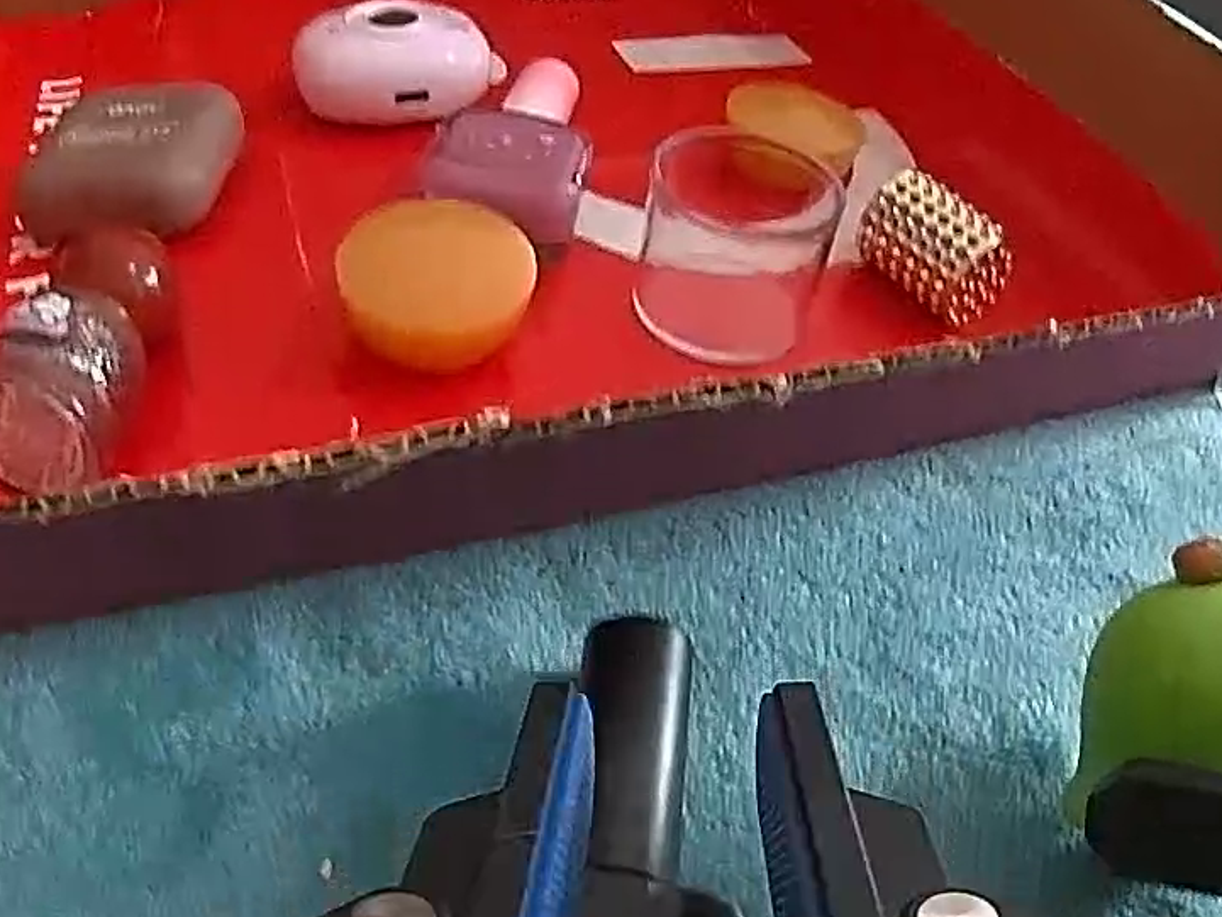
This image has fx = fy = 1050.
> Which object lies further away from the lens, the black cylinder located at <634, 658> or the gold studded roll?
gold studded roll
> How far does the camera sit from the white round gadget, in cm? Number only.
24.0
> Width across the gold studded roll, please. (Unit: cm) Number only.
3.6
